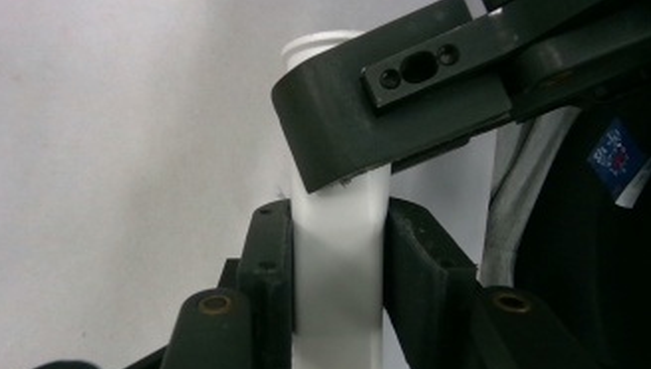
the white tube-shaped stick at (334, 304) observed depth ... 9.0 cm
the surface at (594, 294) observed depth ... 30.3 cm
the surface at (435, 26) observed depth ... 6.9 cm
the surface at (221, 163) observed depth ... 16.1 cm
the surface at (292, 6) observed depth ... 17.8 cm
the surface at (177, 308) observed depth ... 14.9 cm
